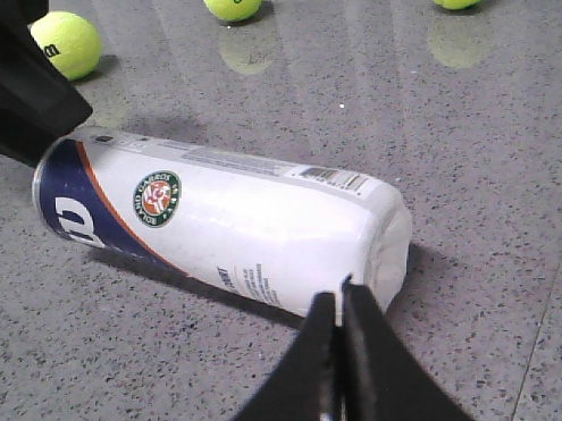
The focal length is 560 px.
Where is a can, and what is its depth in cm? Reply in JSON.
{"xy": [271, 230], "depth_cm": 24.9}
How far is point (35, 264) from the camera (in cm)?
36.0
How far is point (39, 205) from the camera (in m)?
0.313
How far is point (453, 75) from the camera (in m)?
0.458
